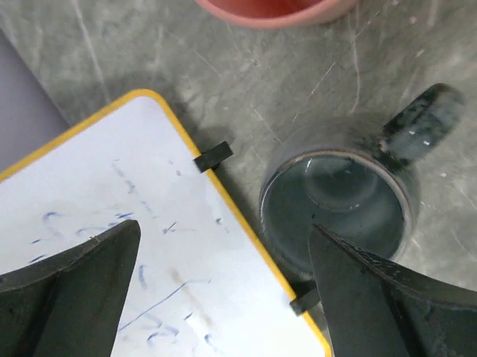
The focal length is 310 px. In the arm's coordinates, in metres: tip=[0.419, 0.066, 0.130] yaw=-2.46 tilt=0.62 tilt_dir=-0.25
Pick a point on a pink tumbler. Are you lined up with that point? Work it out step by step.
Pink tumbler: pixel (251, 13)
Going straight down, the gripper lands at: (254, 199)
Gap right in the image: about 0.010 m
Gap up in the image: about 0.091 m
Image right, in the arm's axes = (cos(yaw), sin(yaw)) = (cos(-2.46), sin(-2.46)) = (-0.777, -0.630)
Image up, in the arm's axes = (-sin(yaw), cos(yaw)) = (0.630, -0.777)
Move = gap right * image right + gap up * image up = 0.010 * (-0.777, -0.630) + 0.091 * (0.630, -0.777) = (0.050, -0.077) m
Goal = tip + move = (0.419, 0.066) + (0.050, -0.077) = (0.469, -0.011) m
Distance to move = sqrt(0.050^2 + (-0.077)^2) = 0.092 m
Lined up (within 0.02 m)? 0.092 >= 0.02, so no
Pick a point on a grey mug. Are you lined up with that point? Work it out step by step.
Grey mug: pixel (341, 175)
Going straight down, the gripper lands at: (254, 199)
Gap right in the image: about 0.043 m
Gap up in the image: about -0.005 m (measured parallel to the ground, though from here the point appears above the landing spot)
Image right, in the arm's axes = (cos(yaw), sin(yaw)) = (cos(-2.46), sin(-2.46)) = (-0.777, -0.630)
Image up, in the arm's axes = (-sin(yaw), cos(yaw)) = (0.630, -0.777)
Move = gap right * image right + gap up * image up = 0.043 * (-0.777, -0.630) + (-0.005) * (0.630, -0.777) = (-0.037, -0.023) m
Goal = tip + move = (0.419, 0.066) + (-0.037, -0.023) = (0.382, 0.043) m
Distance to move = sqrt((-0.037)^2 + (-0.023)^2) = 0.044 m
Lined up (within 0.02 m)? 0.044 >= 0.02, so no
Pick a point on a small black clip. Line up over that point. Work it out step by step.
Small black clip: pixel (215, 156)
Going straight down, the gripper lands at: (254, 199)
Gap right in the image: about -0.053 m
Gap up in the image: about 0.006 m
Image right, in the arm's axes = (cos(yaw), sin(yaw)) = (cos(-2.46), sin(-2.46)) = (-0.777, -0.630)
Image up, in the arm's axes = (-sin(yaw), cos(yaw)) = (0.630, -0.777)
Move = gap right * image right + gap up * image up = -0.053 * (-0.777, -0.630) + 0.006 * (0.630, -0.777) = (0.045, 0.029) m
Goal = tip + move = (0.419, 0.066) + (0.045, 0.029) = (0.464, 0.095) m
Distance to move = sqrt(0.045^2 + 0.029^2) = 0.054 m
Lined up to begin with (within 0.02 m)? 0.054 >= 0.02, so no
